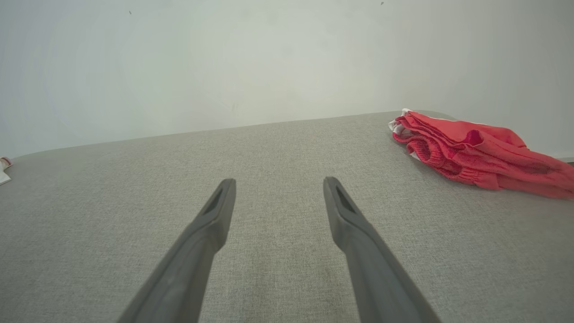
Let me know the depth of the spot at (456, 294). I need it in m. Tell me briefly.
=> Relative to the camera, the spot at (456, 294) sits at a depth of 0.155 m.
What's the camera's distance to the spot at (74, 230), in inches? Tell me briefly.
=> Relative to the camera, the spot at (74, 230) sits at a depth of 9.1 in.
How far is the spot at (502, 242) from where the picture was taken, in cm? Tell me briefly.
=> The camera sees the spot at (502, 242) at a depth of 18.1 cm.
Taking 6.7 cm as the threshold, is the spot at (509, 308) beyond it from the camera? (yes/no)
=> Yes
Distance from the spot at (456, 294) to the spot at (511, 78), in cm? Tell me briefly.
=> The spot at (511, 78) and the spot at (456, 294) are 72.0 cm apart.
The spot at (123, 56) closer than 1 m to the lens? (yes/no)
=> Yes
